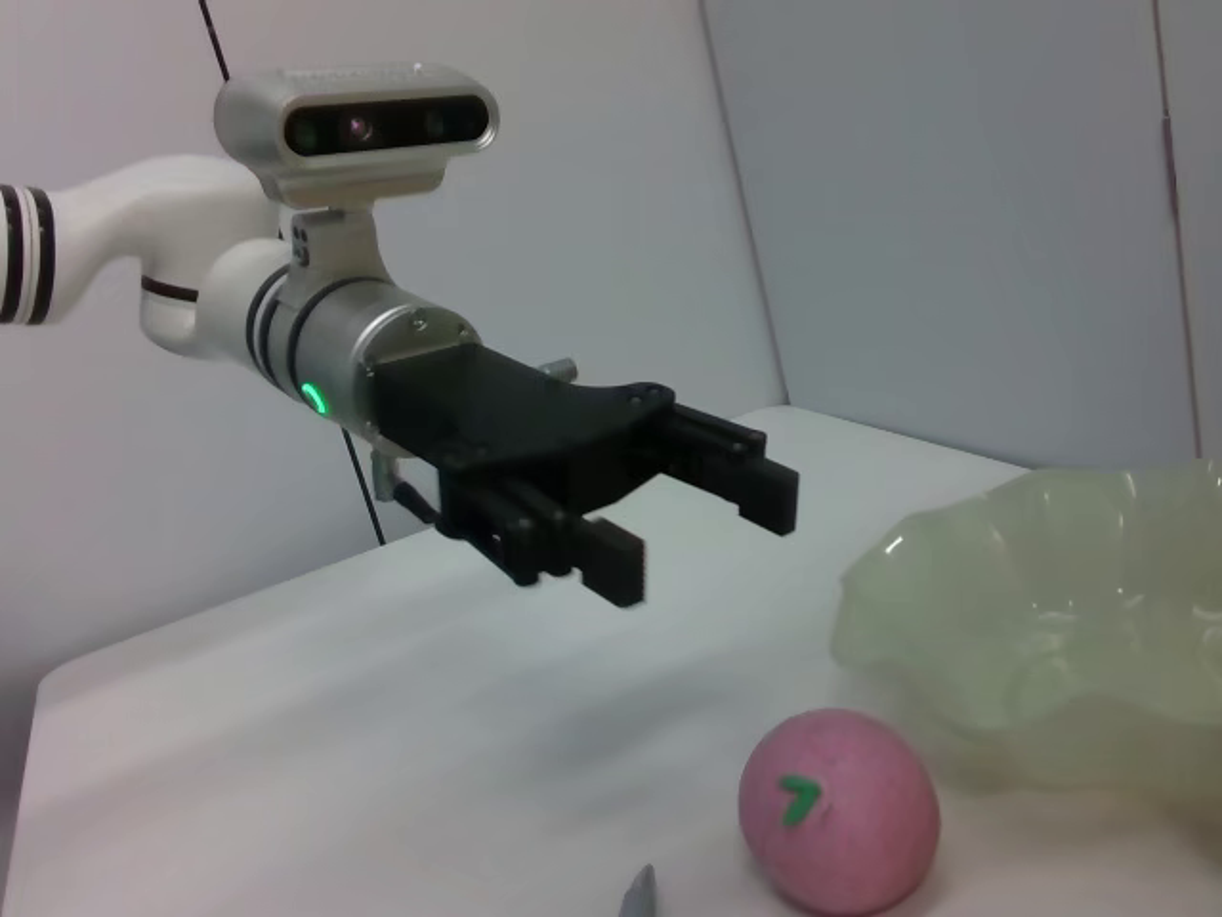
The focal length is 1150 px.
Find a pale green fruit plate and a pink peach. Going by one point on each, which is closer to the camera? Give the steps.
Pale green fruit plate: at (1032, 593), depth ≈ 53.2 cm
Pink peach: at (842, 807), depth ≈ 37.5 cm
Depths: 37.5 < 53.2
Answer: pink peach
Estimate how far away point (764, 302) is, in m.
0.956
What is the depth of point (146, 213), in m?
0.483
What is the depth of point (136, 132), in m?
0.787
